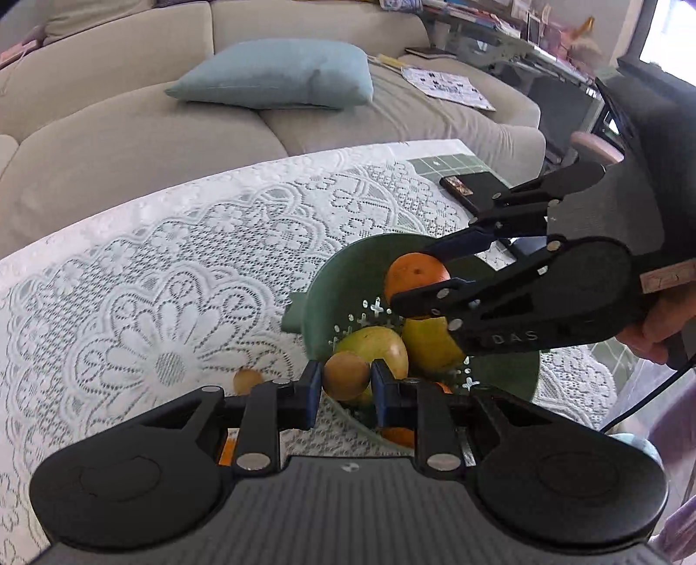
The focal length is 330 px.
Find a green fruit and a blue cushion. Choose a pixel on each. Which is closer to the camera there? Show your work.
Green fruit: at (375, 342), depth ≈ 23.9 cm
Blue cushion: at (264, 73), depth ≈ 53.9 cm
Comparison: 23.9 < 53.9
Closer to the camera: green fruit
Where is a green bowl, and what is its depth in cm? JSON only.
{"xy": [344, 300], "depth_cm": 29.8}
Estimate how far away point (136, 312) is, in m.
0.28
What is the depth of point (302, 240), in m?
0.38
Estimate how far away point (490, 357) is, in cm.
28.7
